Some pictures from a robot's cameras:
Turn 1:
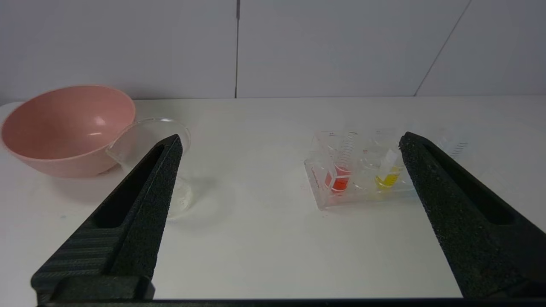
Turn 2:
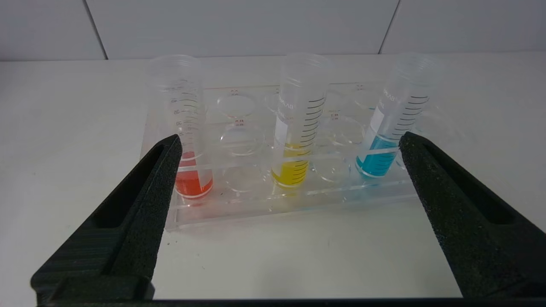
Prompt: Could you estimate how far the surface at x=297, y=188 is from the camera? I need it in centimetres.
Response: 25 centimetres

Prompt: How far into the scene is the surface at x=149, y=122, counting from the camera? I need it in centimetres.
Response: 30 centimetres

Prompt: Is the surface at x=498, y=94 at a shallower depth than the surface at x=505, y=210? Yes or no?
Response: No

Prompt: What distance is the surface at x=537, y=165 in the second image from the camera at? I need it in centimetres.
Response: 30 centimetres

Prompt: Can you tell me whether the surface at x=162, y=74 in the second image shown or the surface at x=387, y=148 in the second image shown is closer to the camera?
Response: The surface at x=387, y=148 in the second image shown

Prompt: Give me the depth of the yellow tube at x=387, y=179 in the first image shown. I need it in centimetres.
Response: 41 centimetres

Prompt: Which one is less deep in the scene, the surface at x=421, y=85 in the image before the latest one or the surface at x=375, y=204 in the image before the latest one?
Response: The surface at x=375, y=204 in the image before the latest one

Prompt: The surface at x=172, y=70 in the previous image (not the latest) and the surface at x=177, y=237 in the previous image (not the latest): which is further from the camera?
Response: The surface at x=172, y=70 in the previous image (not the latest)

